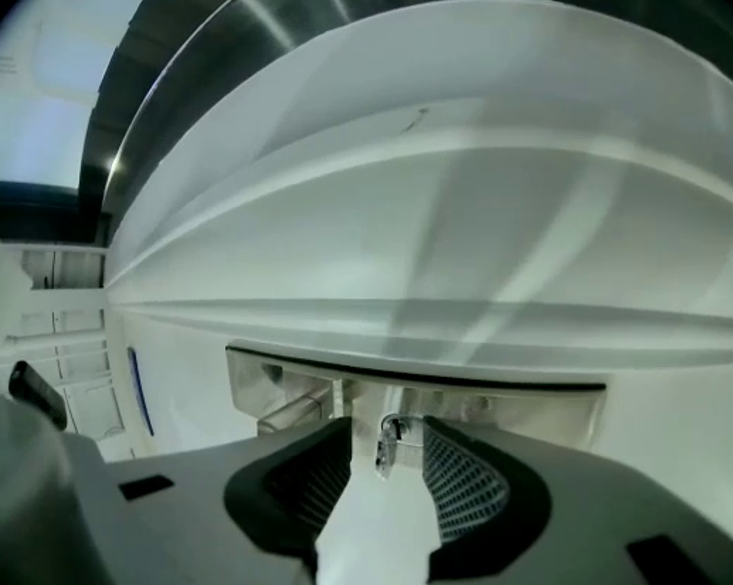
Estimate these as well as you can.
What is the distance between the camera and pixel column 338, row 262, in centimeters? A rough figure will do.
Approximately 11 centimeters
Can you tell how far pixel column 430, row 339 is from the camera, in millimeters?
Approximately 97 millimeters
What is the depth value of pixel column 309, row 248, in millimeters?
Approximately 110 millimeters
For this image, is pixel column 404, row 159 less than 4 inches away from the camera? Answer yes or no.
Yes
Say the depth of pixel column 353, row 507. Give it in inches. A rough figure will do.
Approximately 6 inches
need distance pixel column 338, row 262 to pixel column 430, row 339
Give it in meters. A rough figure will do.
Approximately 0.06 meters
